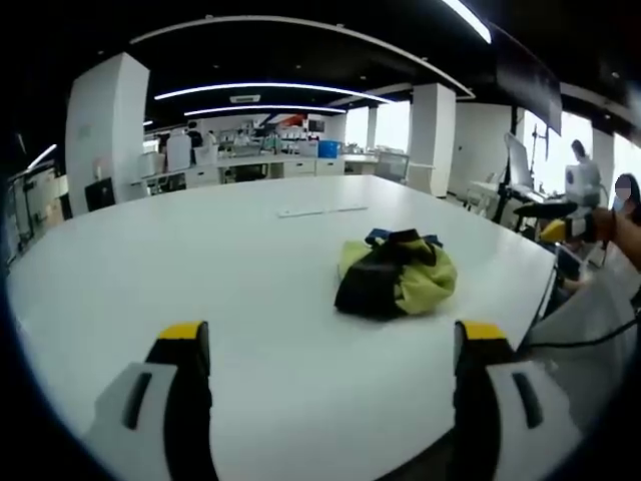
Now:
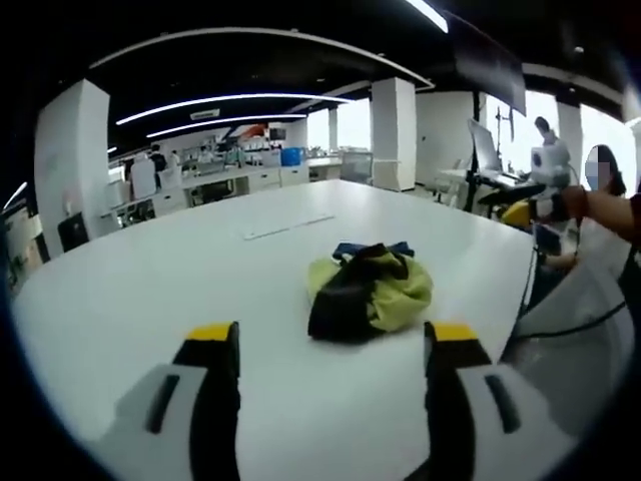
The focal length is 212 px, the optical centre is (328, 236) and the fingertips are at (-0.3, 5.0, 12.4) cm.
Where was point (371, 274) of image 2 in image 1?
[401, 258]
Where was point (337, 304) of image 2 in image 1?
[370, 279]
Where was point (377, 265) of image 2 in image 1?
[407, 250]
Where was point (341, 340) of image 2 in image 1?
[365, 315]
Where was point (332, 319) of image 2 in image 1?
[361, 292]
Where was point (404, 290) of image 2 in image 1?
[430, 276]
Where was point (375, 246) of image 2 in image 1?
[408, 231]
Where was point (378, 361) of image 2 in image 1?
[399, 340]
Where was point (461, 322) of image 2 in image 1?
[489, 321]
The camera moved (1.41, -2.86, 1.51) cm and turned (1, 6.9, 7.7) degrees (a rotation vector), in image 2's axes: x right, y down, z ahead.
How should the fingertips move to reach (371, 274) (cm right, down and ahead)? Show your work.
Match in image 1: (401, 258)
Lens distortion: small
Corrected for the turn = (401, 258) rotated by (-1, -6.9, -7.7) degrees = (376, 253)
Shift in y = 253 − 274 = -21 px
Pixels from centre = 253 − 236 = 17 px
Depth = (focal length × move down − pixels from centre × move ahead) ÷ shift = (212 × (-2.86) − 17 × 1.51) ÷ (-21) = (-606.32 − 25.67) ÷ (-21) = -631.99 ÷ (-21) = 30.1 cm
Right of the camera = (x − centre x) × depth ÷ focal length = (371 − 328) × 30.1 ÷ 212 = 6.1 cm
Down from the camera = (y − centre y) × depth ÷ focal length = (274 − 236) × 30.1 ÷ 212 = 5.4 cm
Offset = (right, down, depth) − fingertips = (6.1, 5.4, 30.1) − (-0.3, 5.0, 12.4) = (6.4, 0.4, 17.7) cm
Between the fingers? no
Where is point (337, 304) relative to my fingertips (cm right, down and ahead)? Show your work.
Match in image 1: (370, 279)
Lens distortion: small
Corrected for the turn = (370, 279) rotated by (-1, -6.9, -7.7) degrees = (350, 278)
Shift in y = 278 − 304 = -26 px
Pixels from centre = 278 − 236 = 42 px
Depth = (focal length × move down − pixels from centre × move ahead) ÷ shift = (212 × (-2.86) − 42 × 1.51) ÷ (-26) = (-606.32 − 63.42) ÷ (-26) = -669.74 ÷ (-26) = 25.8 cm
Right of the camera ≈ 1.1 cm
Down from the camera ≈ 8.5 cm
Offset = (right, down, depth) − fingertips = (1.1, 8.5, 25.8) − (-0.3, 5.0, 12.4) = (1.4, 3.5, 13.4) cm
Between the fingers? no
